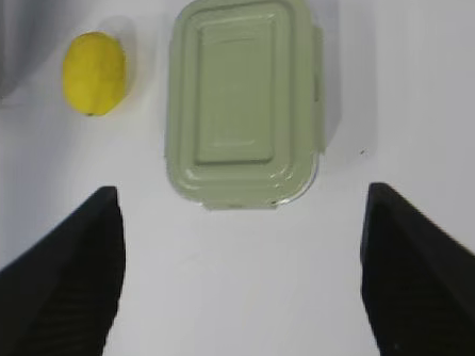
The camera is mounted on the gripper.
Input: From fingertips to the lunch box seen at (242, 98), what's the distance? Measure in centimeters.
Output: 21.7
